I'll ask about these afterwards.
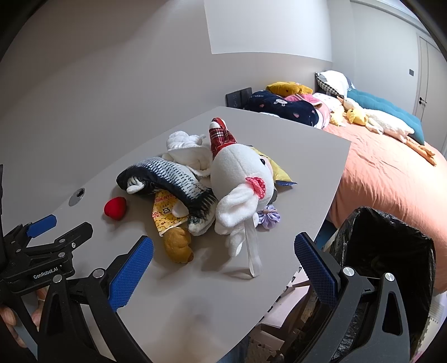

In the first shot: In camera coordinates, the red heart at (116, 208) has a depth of 25.6 cm.
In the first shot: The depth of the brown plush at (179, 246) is 18.5 cm.
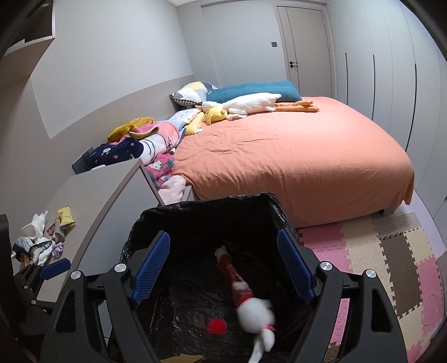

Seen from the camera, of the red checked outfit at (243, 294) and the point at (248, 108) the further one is the point at (248, 108).
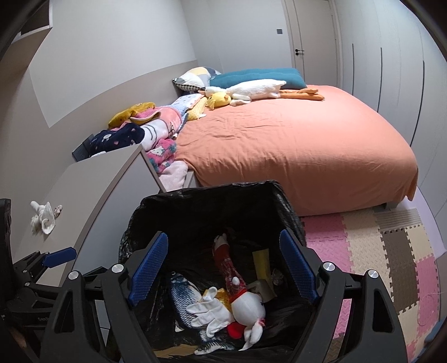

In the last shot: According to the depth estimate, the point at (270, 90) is 130.1 cm from the camera.
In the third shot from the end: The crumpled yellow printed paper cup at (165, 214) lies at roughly 23.2 cm from the camera.
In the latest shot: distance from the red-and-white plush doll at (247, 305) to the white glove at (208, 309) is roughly 9.3 cm
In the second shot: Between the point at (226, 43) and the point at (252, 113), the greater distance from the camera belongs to the point at (226, 43).
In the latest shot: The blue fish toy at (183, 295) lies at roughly 35.4 cm from the camera.
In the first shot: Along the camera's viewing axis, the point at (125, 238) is 23.4 cm out.
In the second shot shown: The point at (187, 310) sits 36.9 cm from the camera.
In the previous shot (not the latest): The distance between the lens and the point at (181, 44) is 195.1 cm.
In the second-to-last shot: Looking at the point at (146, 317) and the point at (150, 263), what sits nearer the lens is the point at (150, 263).
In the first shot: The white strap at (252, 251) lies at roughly 17.2 cm from the camera.
